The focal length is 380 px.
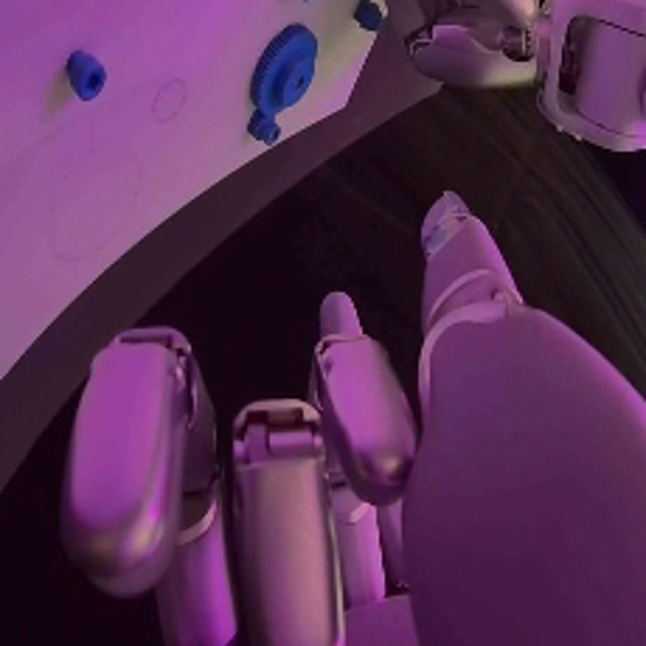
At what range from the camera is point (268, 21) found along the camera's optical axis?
235 mm

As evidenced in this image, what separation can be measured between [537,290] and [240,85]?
111.7 centimetres

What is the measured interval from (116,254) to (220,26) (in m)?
0.137

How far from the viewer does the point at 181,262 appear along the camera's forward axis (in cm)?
36.1

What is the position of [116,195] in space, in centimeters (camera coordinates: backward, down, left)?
(-22.5, -6.3, 13.1)

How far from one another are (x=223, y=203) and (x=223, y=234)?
42mm

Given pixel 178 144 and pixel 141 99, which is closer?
pixel 141 99

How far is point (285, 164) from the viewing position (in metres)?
0.429

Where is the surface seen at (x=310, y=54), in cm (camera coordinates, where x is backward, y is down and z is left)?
(-27.3, -16.4, 1.8)

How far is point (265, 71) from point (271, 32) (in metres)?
0.022

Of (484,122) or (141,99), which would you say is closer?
(141,99)

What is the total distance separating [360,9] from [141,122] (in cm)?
20.5

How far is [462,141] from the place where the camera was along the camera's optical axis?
1264 millimetres

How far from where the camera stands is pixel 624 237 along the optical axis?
1876 millimetres

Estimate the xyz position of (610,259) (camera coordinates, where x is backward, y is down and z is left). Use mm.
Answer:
(-1566, -306, -1459)

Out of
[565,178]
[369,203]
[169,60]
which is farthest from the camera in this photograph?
[565,178]

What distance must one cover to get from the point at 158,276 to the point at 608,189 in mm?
2871

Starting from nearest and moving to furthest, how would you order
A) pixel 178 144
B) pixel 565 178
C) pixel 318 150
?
pixel 178 144 < pixel 318 150 < pixel 565 178

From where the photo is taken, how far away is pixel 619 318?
1325 millimetres

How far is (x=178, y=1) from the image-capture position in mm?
169

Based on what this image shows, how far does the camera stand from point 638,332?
1374mm

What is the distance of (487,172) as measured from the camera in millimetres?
1263

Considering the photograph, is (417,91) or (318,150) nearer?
(318,150)
